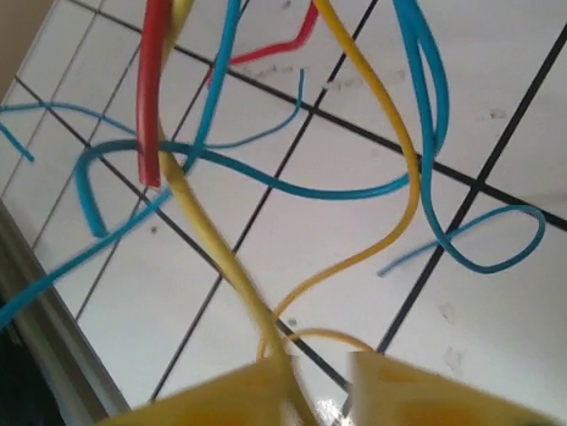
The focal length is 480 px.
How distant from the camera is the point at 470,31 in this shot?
208 mm

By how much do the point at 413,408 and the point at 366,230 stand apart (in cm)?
15.0

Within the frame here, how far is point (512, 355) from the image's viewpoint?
16.7cm

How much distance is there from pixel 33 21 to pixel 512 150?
1.891 feet

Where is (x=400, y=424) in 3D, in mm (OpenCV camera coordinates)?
(16, 29, 65)

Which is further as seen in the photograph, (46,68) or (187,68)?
(46,68)

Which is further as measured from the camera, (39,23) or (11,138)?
(39,23)

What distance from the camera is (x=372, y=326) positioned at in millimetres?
203

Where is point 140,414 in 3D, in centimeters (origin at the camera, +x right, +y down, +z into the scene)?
(-2.0, 2.9, 7.0)

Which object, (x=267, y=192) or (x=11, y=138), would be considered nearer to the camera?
(x=267, y=192)

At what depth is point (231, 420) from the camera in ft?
0.232

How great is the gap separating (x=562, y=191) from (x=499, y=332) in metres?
0.057

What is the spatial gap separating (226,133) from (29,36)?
415 millimetres

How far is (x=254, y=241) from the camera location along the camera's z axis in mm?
257

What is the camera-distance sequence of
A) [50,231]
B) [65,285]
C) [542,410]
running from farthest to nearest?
[50,231], [65,285], [542,410]

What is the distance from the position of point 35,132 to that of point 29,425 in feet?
0.855

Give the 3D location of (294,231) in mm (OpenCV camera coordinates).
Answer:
(6, 9, 242)

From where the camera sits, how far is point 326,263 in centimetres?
22.6

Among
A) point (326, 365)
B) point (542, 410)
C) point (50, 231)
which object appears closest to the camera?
point (542, 410)

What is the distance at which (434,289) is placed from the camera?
19.0 centimetres

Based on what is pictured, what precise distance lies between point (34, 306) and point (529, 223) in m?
0.354

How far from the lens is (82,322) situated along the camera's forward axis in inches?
13.22

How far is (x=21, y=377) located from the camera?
35.4 centimetres
